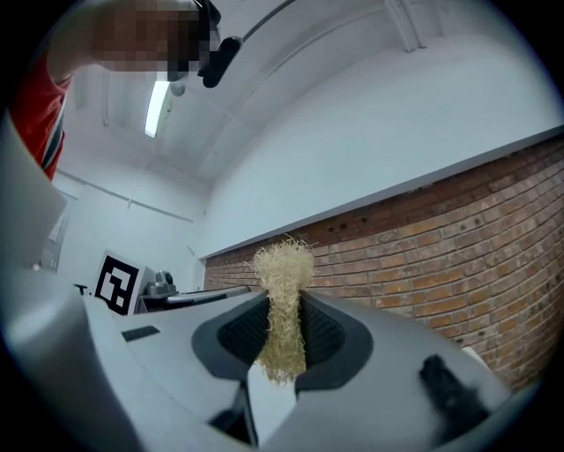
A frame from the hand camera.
Q1. Please determine how far apart the scrubber at x=285, y=300 and point x=225, y=186 are.
[A] 3659 millimetres
[B] 2336 millimetres
A1. B

Q2. Tell me by how much point x=225, y=186 is farther from the camera than point x=379, y=237.
[A] 884 millimetres
[B] 515 millimetres
[C] 1515 millimetres
A2. C

Q3. Next: point x=196, y=207 or the scrubber at x=285, y=300, which is closer to the camera?
[A] point x=196, y=207
[B] the scrubber at x=285, y=300
A3. B

Q4. How far back from the lens is point x=388, y=240?
[A] 1407 millimetres
[B] 334 millimetres
[C] 540 millimetres
[D] 871 millimetres
A4. C

